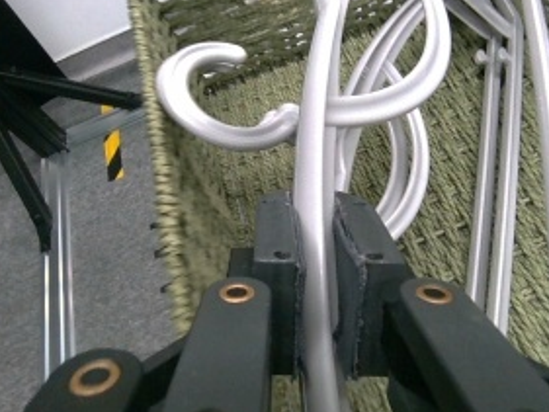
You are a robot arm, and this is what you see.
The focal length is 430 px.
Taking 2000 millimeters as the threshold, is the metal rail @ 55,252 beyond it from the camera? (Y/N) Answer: N.
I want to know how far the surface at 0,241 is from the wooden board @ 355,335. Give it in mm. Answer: This photo doesn't show any wooden board.
